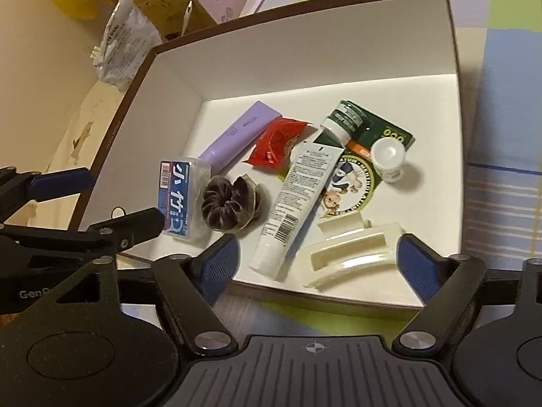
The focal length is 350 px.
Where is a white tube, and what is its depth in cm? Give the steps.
Location: (299, 202)
Edges: (276, 198), (309, 214)
Apparent span = sqrt((309 - 276)^2 + (214 - 198)^2) = 37 px
Real span: about 3.4 cm
Depth = focal length * real span / apparent span = 350 * 3.4 / 37 = 32.2 cm
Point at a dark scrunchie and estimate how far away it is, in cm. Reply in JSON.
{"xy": [231, 204], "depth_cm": 32.1}
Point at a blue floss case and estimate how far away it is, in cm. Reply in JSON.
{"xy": [178, 195], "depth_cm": 33.8}
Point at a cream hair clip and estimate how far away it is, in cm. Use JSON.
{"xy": [353, 253], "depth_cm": 27.0}
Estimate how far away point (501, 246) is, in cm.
24.1
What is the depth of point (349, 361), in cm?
5.3
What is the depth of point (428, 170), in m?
0.298
